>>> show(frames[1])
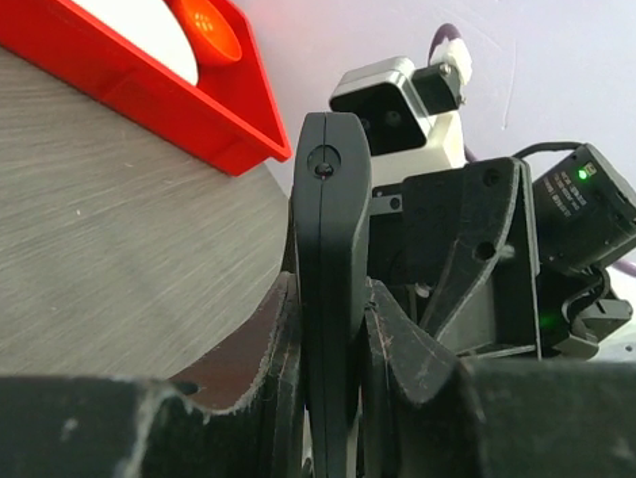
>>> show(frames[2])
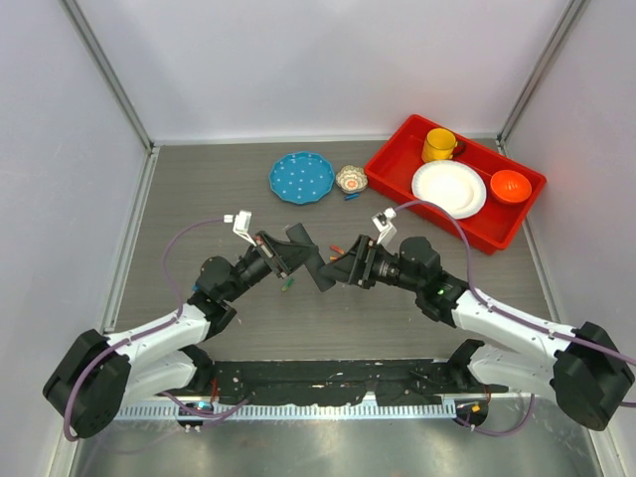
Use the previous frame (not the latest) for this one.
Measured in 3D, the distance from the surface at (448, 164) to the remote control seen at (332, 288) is 17.7 cm.
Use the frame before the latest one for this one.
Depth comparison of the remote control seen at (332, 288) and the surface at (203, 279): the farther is the surface at (203, 279).
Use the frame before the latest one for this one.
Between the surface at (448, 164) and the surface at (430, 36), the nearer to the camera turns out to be the surface at (448, 164).
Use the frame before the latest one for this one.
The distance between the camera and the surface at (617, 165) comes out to 69.7 cm.
